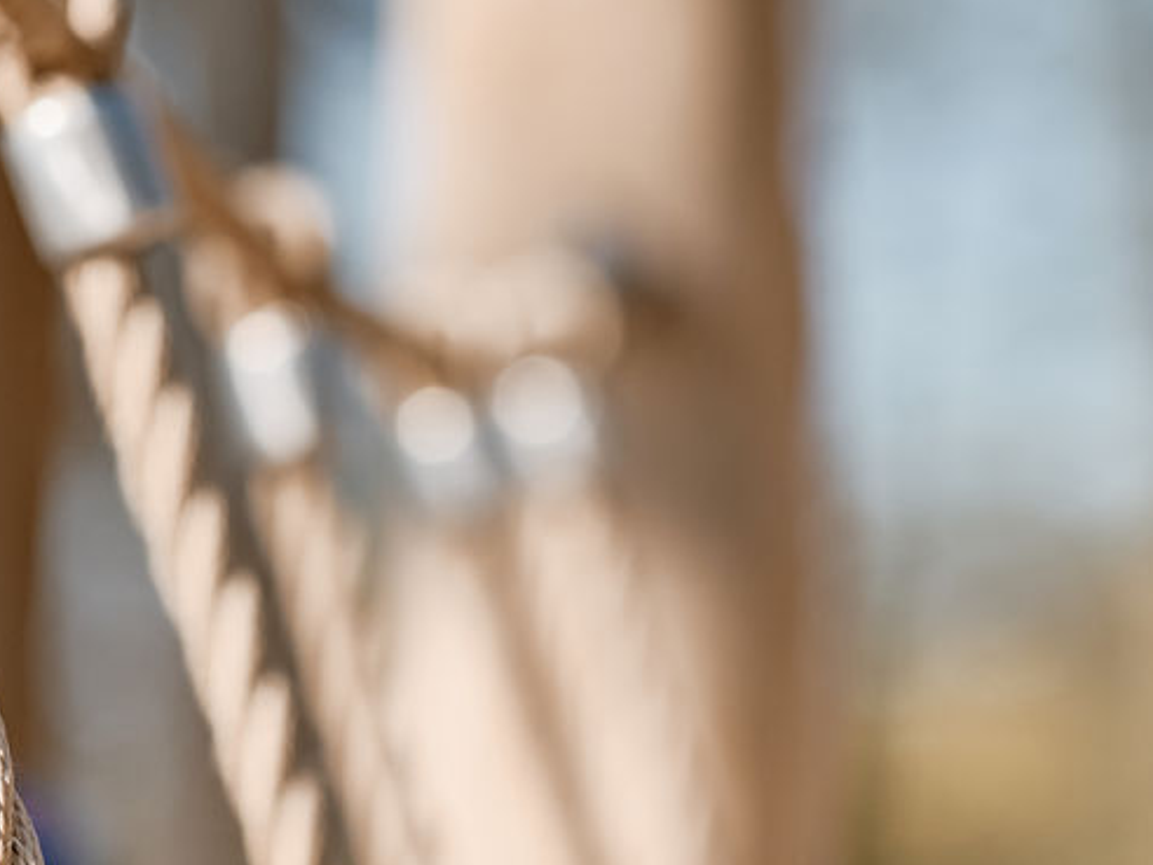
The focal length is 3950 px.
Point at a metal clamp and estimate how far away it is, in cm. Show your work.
Position in the image: (85, 174)
Edge pixels: (41, 90), (130, 249)
Size in the image = √((130 − 41)² + (249 − 90)²) = 182 px
Physical size ≈ 4.7 cm
Distance = focal length × physical size / size in the image = 3950 × 4.7 / 182 = 102.0 cm
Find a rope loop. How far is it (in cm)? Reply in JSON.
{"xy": [10, 52], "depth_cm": 104.1}
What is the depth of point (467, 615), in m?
1.494
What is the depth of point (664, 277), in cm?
149.7
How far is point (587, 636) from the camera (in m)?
1.449
